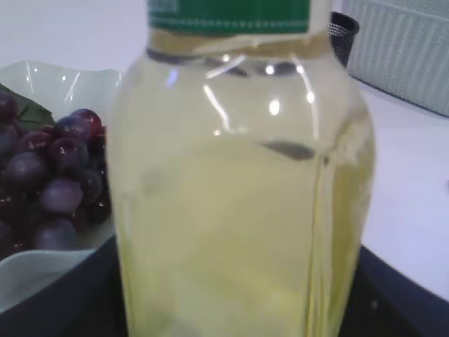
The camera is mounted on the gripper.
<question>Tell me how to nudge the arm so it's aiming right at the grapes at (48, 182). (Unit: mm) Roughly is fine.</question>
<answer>About 87 mm left and 1 mm up.</answer>
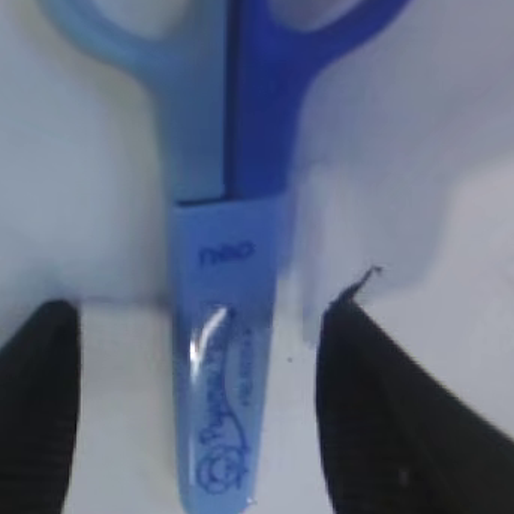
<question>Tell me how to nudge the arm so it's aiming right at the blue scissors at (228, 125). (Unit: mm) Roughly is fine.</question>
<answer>About 4 mm right and 40 mm up.</answer>
